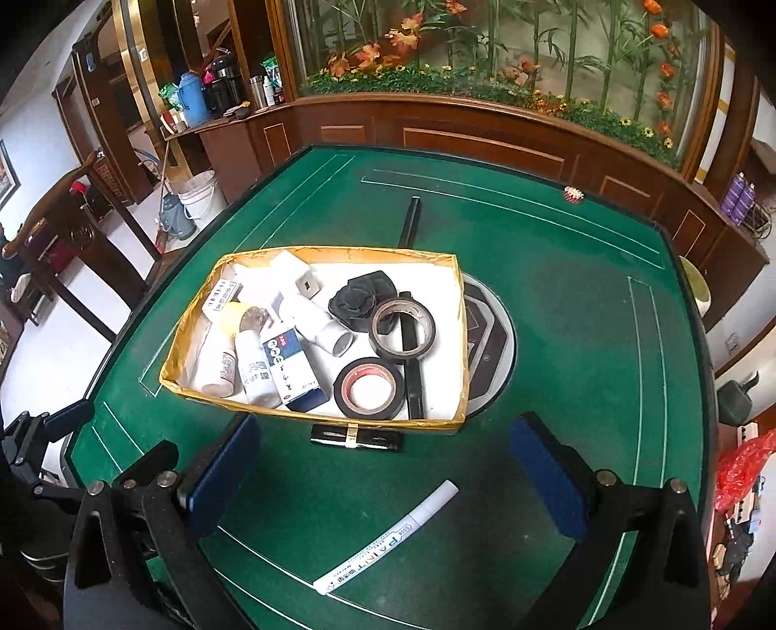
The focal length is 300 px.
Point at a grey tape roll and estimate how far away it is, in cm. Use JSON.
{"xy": [397, 305], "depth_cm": 28.0}
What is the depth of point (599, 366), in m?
0.261
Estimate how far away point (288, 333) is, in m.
0.267
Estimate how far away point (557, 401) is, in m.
0.246
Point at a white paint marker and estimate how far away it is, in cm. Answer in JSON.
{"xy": [411, 524], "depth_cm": 19.9}
